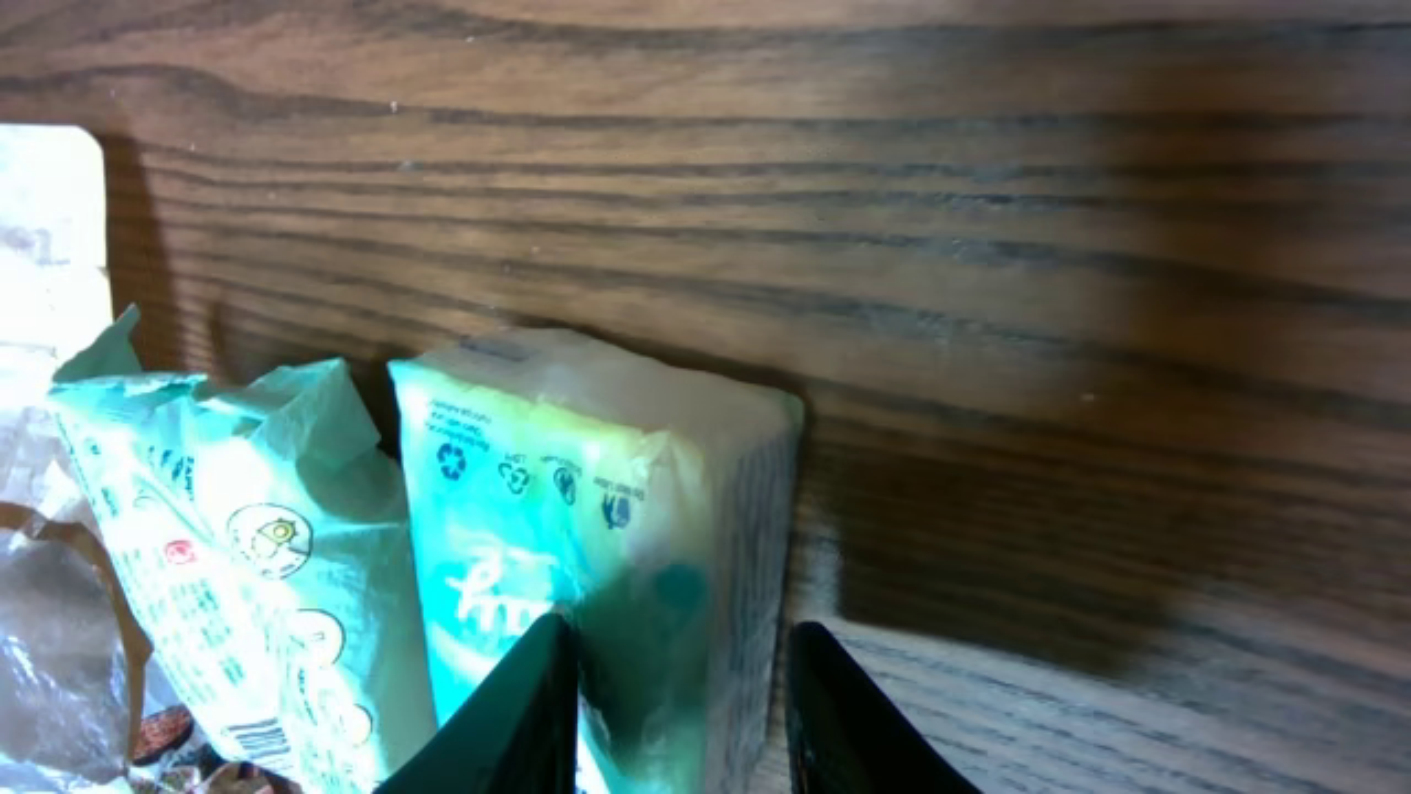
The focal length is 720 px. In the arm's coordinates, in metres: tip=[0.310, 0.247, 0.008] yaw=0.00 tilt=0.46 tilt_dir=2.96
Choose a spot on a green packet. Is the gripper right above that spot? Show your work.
Green packet: pixel (237, 477)
Where the gripper would land: (698, 655)
Error right in the image ≈ -0.070 m
Error up in the image ≈ 0.017 m
Image right, in the arm's axes = (cos(yaw), sin(yaw)) = (cos(0.00), sin(0.00)) = (1.000, 0.000)
Image up, in the arm's axes = (-sin(yaw), cos(yaw)) = (0.000, 1.000)
Move = error right · image right + error up · image up = -0.070 · (1.000, 0.000) + 0.017 · (0.000, 1.000) = (-0.070, 0.017) m
Target = tip + move = (0.310, 0.247) + (-0.070, 0.017) = (0.240, 0.264) m
Distance to move = √((-0.070)² + 0.017²) = 0.072 m
Lined up (within 0.02 m)? 0.072 ≥ 0.02, so no
